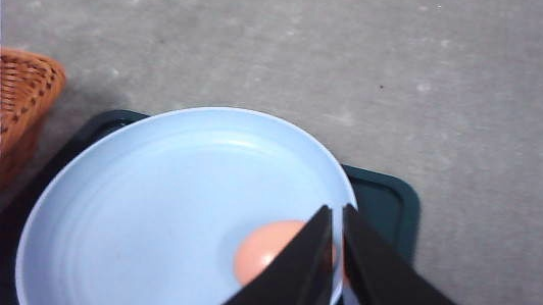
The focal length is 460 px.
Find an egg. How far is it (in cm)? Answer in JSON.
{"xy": [261, 246], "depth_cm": 25.9}
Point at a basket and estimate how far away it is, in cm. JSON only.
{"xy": [33, 79], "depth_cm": 33.6}
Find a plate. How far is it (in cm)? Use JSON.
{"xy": [133, 236], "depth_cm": 29.8}
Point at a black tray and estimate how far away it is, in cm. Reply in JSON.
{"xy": [389, 203], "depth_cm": 33.7}
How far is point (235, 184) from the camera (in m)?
0.33
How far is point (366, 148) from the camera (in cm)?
38.2
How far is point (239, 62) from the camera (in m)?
0.45
